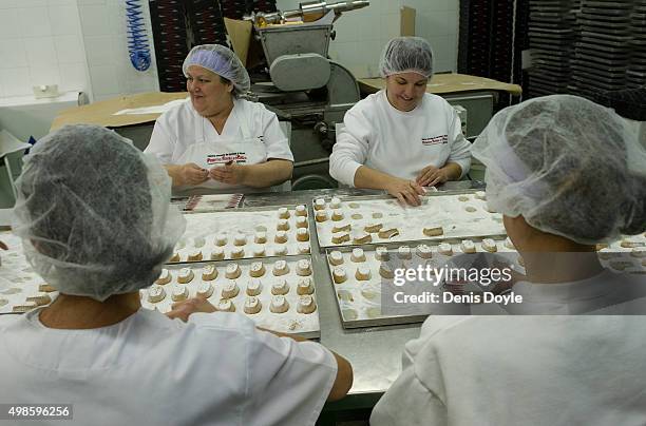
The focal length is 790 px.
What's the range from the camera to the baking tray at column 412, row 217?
The baking tray at column 412, row 217 lies at roughly 2.20 m from the camera.
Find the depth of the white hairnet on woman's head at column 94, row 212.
Looking through the camera, the white hairnet on woman's head at column 94, row 212 is about 1.37 m away.
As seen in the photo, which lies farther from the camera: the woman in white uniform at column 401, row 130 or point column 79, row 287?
Between the woman in white uniform at column 401, row 130 and point column 79, row 287, the object deeper in the scene is the woman in white uniform at column 401, row 130.
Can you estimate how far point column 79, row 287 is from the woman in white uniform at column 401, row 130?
The vector from the woman in white uniform at column 401, row 130 to point column 79, row 287 has a length of 1.45 m.
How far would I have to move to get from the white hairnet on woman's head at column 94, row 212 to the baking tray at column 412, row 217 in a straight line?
The straight-line distance between the white hairnet on woman's head at column 94, row 212 and the baking tray at column 412, row 217 is 1.05 m.
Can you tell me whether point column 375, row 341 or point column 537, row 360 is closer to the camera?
Out of point column 375, row 341 and point column 537, row 360, closest to the camera is point column 537, row 360.
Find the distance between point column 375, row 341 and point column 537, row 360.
Point column 375, row 341 and point column 537, row 360 sit about 0.40 m from each other.
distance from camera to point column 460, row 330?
In camera coordinates, point column 460, row 330 has a depth of 1.43 m.
